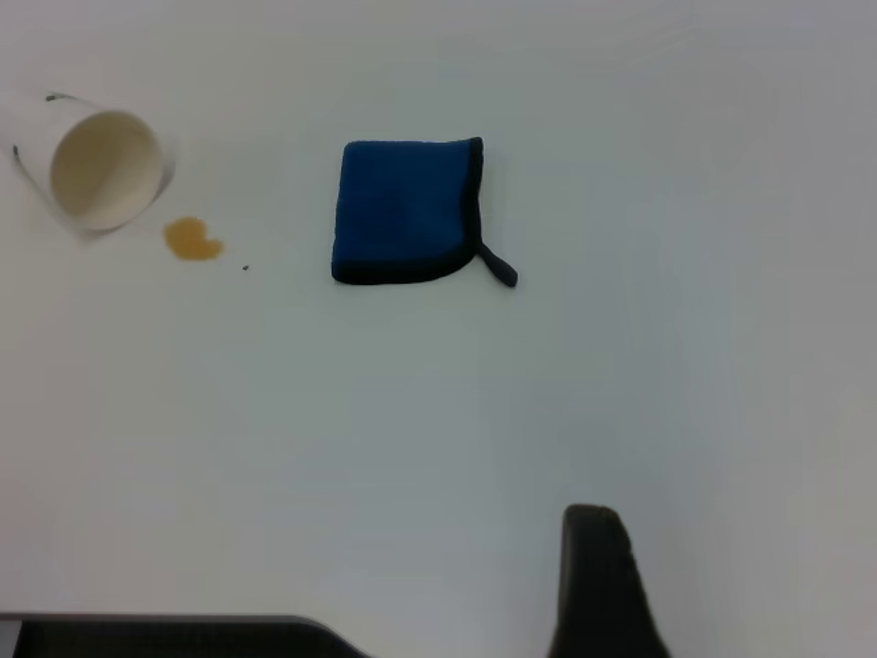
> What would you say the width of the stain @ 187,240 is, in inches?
Looks like 1.2 in.
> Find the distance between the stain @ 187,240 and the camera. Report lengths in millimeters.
619 mm or so.
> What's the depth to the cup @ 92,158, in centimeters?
Maybe 61.8 cm.
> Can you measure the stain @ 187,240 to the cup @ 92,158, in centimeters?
Close to 9.1 cm.
